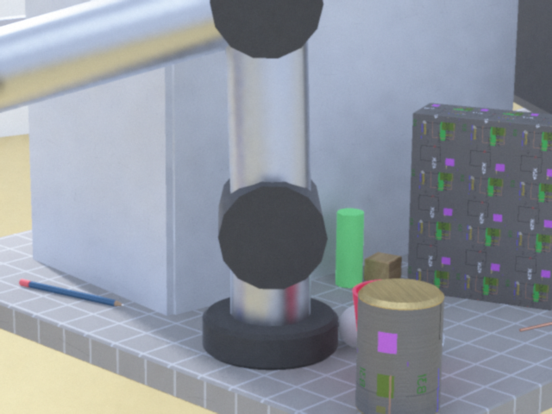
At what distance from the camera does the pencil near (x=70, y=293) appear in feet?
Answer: 5.6 feet
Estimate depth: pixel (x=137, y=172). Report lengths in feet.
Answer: 5.4 feet
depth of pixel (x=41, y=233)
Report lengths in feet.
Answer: 5.9 feet
